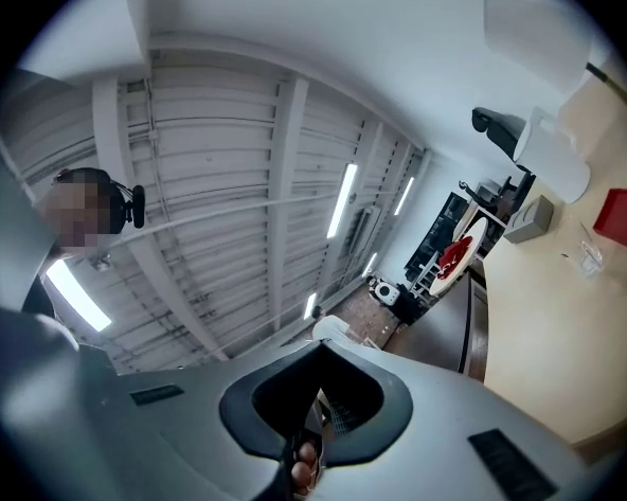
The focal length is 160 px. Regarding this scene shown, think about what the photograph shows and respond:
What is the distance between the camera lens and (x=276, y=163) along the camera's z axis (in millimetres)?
1903

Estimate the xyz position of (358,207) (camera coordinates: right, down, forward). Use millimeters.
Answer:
(1235, -1211, 4277)

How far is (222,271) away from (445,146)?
17.095 feet

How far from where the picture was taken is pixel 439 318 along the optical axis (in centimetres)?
82.3

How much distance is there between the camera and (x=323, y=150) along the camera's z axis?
2.457 meters

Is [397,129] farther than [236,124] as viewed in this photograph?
Yes

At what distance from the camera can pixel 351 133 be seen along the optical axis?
2.575 m

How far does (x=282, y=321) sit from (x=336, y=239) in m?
3.158

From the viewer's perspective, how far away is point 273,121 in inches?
65.96

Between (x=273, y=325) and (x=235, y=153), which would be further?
(x=273, y=325)

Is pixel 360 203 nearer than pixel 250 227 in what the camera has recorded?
No

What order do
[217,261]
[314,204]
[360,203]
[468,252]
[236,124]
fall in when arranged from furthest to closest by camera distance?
[360,203] → [314,204] → [217,261] → [236,124] → [468,252]

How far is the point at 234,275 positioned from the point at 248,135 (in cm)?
222.6

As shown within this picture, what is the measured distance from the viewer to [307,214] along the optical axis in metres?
3.137

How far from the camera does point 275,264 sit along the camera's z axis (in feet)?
9.482

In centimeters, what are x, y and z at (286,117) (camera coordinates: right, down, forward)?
(-31.4, -149.6, 151.4)

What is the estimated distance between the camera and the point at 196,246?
76.73 inches

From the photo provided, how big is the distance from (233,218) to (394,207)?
5027 millimetres

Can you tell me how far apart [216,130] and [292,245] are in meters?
2.402

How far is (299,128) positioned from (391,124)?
6.492 feet

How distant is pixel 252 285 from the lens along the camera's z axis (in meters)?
3.215

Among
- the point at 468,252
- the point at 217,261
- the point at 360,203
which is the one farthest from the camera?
the point at 360,203

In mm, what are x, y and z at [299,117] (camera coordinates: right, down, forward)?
(-174, -1504, 1528)
